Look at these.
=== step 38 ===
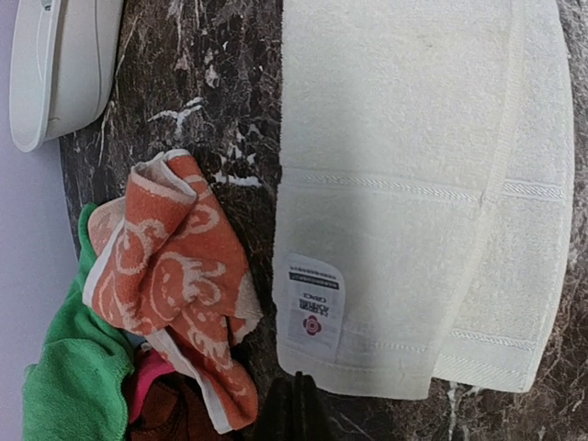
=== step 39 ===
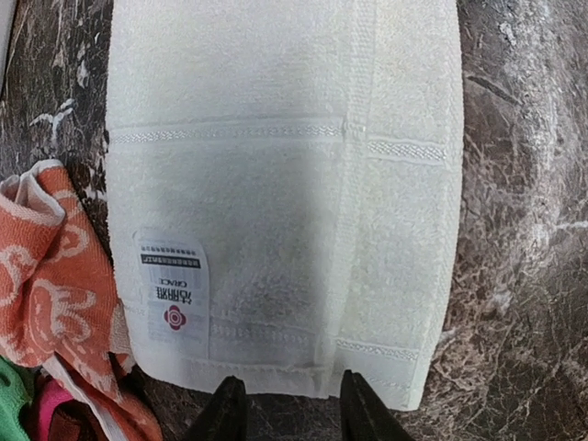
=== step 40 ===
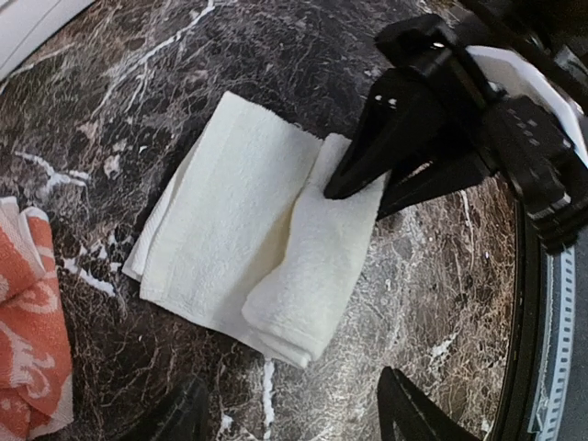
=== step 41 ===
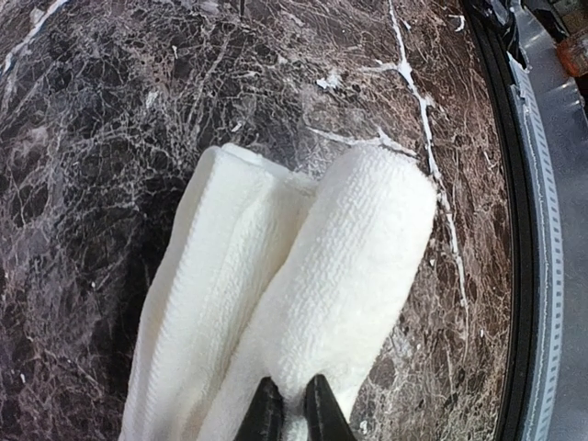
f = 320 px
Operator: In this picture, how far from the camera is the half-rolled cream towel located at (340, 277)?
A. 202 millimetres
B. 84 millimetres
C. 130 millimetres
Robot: B
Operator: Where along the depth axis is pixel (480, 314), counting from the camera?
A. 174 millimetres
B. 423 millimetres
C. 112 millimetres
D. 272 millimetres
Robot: A
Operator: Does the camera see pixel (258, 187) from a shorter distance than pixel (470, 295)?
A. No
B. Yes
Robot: B
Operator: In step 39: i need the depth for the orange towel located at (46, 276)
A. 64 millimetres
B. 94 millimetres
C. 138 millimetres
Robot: C
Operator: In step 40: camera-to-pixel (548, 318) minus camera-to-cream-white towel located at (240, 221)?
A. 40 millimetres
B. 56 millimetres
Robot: B
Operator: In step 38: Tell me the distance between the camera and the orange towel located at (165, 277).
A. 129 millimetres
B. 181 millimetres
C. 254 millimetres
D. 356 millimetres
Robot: B
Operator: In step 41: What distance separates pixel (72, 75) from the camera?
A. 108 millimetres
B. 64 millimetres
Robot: A
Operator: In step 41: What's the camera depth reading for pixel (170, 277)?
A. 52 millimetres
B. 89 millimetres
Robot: B
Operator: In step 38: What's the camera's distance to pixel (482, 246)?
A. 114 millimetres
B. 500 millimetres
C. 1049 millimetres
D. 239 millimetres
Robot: A
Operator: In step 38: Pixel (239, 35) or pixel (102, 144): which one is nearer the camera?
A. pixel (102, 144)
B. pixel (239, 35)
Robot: B
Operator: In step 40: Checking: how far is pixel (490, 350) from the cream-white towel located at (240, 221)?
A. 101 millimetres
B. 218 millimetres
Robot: B
